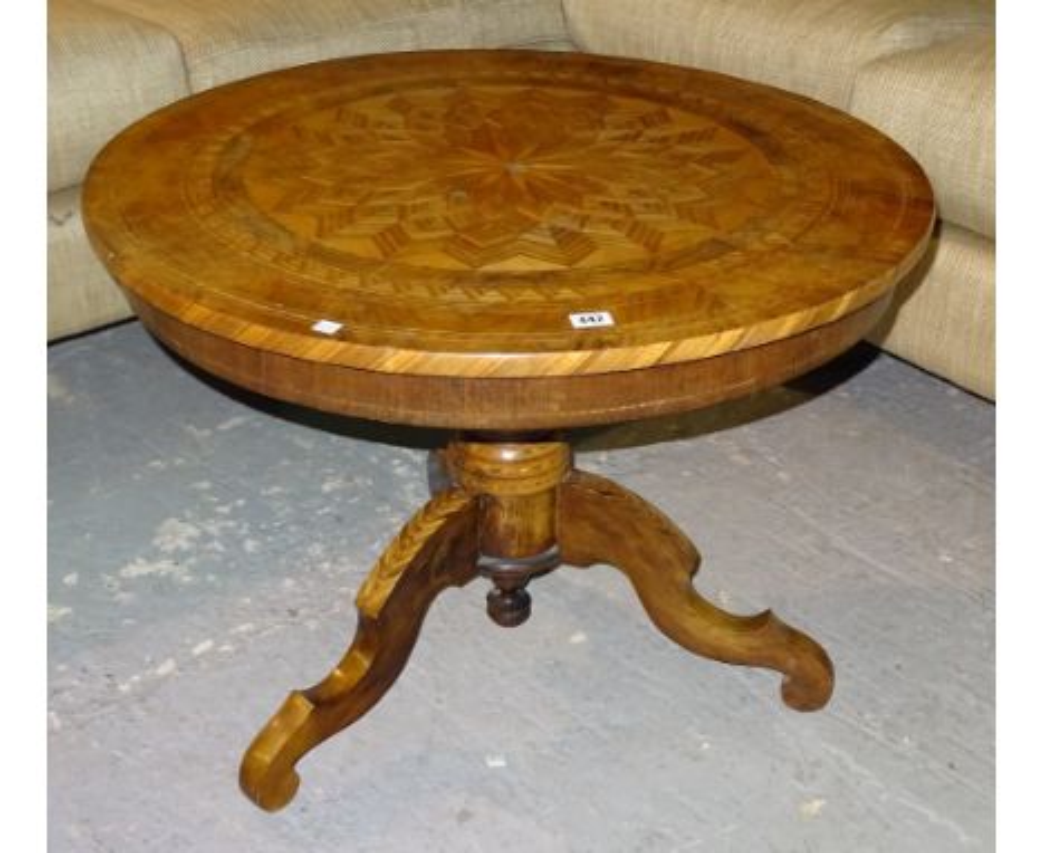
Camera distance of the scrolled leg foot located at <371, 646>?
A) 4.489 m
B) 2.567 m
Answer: B
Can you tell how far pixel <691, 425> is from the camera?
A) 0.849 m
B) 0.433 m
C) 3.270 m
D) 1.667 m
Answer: C
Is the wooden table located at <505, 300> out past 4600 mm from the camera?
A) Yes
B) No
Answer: B
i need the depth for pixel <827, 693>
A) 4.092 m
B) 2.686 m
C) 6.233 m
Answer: B
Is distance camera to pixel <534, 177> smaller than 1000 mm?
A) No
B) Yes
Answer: A
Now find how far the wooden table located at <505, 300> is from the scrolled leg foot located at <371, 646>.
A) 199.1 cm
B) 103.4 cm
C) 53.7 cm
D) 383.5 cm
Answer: C
